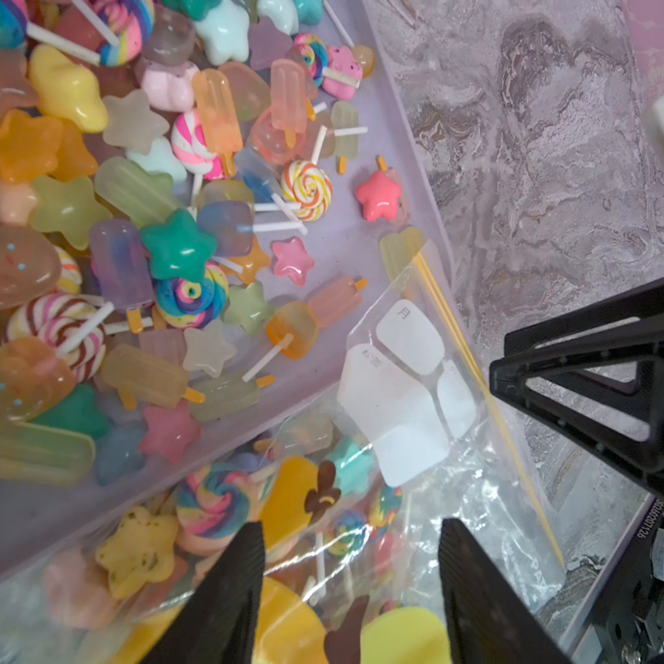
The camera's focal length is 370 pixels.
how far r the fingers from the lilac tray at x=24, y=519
107 millimetres
